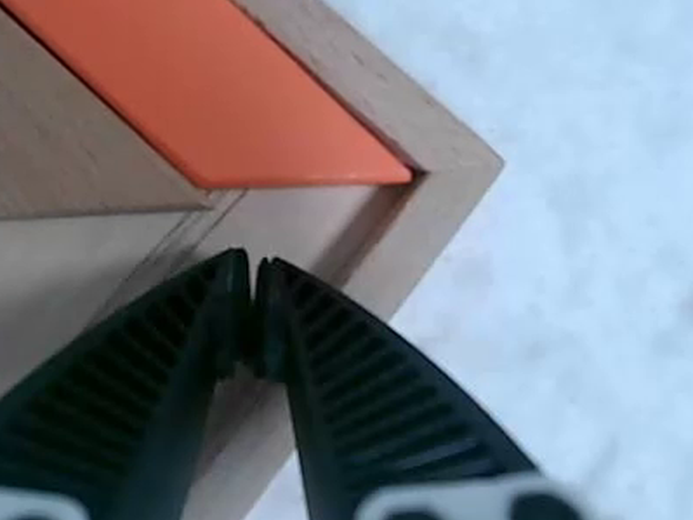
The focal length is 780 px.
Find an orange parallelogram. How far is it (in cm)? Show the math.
Position in the image: (190, 77)
Opposite edges: (137, 130), (245, 15)
Apparent size = √((245 − 137)² + (130 − 15)²) = 158 px
Real size ≈ 2.4 cm
Distance from the camera = focal length × real size ÷ apparent size = 780 × 2.4 ÷ 158 = 11.8 cm
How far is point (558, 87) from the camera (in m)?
0.14
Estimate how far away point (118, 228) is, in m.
0.12
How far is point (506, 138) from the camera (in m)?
0.13
